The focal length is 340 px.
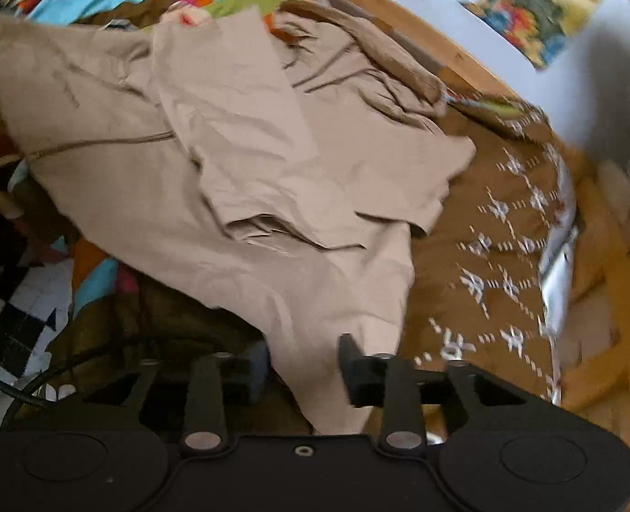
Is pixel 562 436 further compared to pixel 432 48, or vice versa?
pixel 432 48

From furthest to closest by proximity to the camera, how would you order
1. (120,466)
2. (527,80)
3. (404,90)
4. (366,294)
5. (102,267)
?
(527,80) → (404,90) → (366,294) → (102,267) → (120,466)

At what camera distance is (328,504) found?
0.135ft

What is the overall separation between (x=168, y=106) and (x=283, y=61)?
0.26 meters

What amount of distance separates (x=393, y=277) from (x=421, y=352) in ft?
0.23

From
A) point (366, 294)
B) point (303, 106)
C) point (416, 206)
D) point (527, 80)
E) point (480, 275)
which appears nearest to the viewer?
point (366, 294)

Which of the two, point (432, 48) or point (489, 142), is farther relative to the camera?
point (432, 48)

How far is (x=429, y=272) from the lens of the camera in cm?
32.6

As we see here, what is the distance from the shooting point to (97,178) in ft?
0.76

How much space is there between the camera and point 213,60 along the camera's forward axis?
455 millimetres

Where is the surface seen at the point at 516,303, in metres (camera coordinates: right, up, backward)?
(0.226, -0.053, -0.332)

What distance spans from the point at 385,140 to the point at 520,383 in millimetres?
378

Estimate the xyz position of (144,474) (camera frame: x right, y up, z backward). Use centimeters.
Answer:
(-2.8, -3.6, -4.2)

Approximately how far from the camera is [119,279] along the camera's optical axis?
0.645 feet

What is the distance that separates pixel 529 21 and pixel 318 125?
0.57 m

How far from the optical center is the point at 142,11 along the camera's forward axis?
0.41 meters

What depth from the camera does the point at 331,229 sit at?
0.32 meters

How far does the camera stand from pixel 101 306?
7.04 inches

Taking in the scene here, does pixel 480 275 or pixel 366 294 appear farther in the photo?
pixel 480 275

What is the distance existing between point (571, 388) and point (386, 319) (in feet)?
0.84

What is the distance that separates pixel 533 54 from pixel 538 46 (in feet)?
0.09

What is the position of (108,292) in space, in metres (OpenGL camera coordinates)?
(-0.131, -0.023, -0.187)

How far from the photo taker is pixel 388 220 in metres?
0.35
